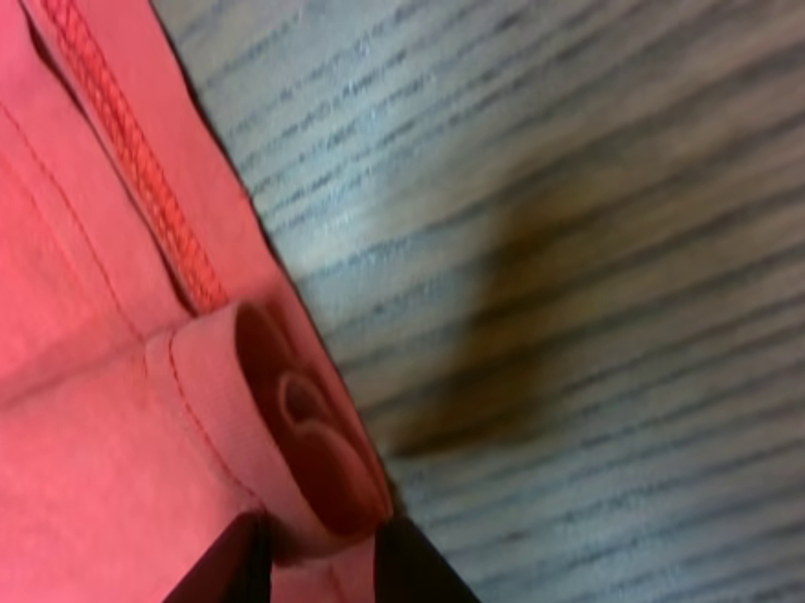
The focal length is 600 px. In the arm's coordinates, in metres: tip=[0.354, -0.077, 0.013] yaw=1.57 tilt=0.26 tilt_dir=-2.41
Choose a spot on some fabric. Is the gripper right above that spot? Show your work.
Fabric: at (41, 388)
Going straight down, the gripper lands at: (325, 525)
Gap right in the picture ≈ -0.063 m
Gap up in the picture ≈ 0.014 m
Picture right, in the arm's axes = (cos(yaw), sin(yaw)) = (cos(1.57), sin(1.57)) = (0.001, 1.000)
Picture up, in the arm's axes = (-sin(yaw), cos(yaw)) = (-1.000, 0.001)
Move = gap right · picture right + gap up · picture up = -0.063 · (0.001, 1.000) + 0.014 · (-1.000, 0.001) = (-0.014, -0.063) m
New position = tip + move = (0.354, -0.077) + (-0.014, -0.063) = (0.340, -0.140) m
Distance to move = √((-0.014)² + (-0.063)²) = 0.065 m
Lined up (within 0.02 m)? 0.065 ≥ 0.02, so no
